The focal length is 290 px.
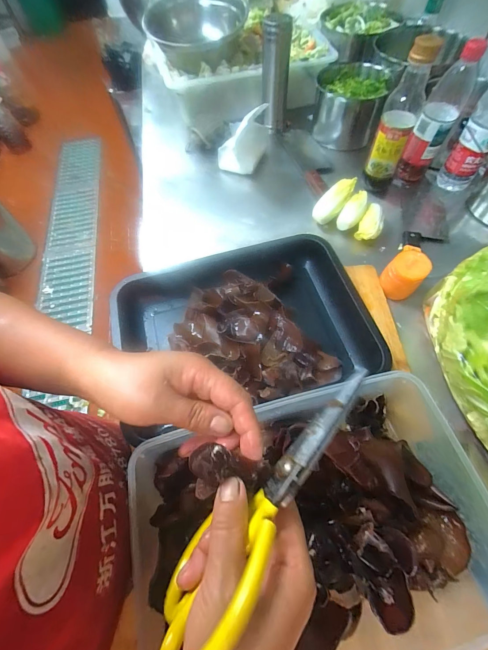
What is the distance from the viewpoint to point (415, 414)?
38.8cm

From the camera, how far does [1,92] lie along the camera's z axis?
77.05 inches

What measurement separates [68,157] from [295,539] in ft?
8.102

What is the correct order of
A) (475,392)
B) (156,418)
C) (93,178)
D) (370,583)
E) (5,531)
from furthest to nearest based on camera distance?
1. (93,178)
2. (475,392)
3. (370,583)
4. (156,418)
5. (5,531)

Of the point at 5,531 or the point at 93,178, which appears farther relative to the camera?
the point at 93,178

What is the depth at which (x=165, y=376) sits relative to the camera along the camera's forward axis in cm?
20.6

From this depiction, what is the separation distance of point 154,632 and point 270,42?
101.7cm

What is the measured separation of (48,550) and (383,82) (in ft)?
3.296

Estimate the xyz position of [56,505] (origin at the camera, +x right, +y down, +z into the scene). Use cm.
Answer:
(-11.5, 11.1, 17.6)

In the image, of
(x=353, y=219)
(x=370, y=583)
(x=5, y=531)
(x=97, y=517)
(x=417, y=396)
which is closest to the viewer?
(x=5, y=531)

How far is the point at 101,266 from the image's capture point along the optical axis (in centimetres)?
182.0

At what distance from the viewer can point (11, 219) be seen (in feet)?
4.815

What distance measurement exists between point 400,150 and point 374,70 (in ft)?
0.999

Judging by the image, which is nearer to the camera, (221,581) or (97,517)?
(221,581)

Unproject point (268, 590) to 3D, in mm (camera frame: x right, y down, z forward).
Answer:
(13, 148, 160)

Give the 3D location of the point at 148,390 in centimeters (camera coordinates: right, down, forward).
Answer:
(-6.6, 4.5, 19.8)

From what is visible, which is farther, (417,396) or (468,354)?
(417,396)

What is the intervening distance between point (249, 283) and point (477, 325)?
302mm

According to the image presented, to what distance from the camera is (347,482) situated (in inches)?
13.20

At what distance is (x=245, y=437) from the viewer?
20.7cm

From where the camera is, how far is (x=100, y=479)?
0.244 meters

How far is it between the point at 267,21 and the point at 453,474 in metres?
0.903

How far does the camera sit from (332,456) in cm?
32.6
